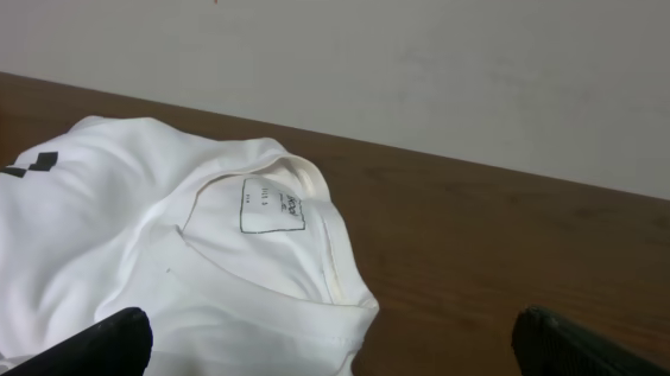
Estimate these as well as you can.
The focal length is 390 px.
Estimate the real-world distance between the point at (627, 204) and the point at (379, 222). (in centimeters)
Approximately 44.6 centimeters
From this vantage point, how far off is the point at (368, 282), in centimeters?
Approximately 35.0 centimeters
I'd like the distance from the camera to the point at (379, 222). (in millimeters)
Approximately 435 millimeters
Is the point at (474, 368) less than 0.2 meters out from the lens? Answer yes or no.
No
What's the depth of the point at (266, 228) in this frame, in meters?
Approximately 0.236 meters
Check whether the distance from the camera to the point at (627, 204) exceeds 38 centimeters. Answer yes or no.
Yes
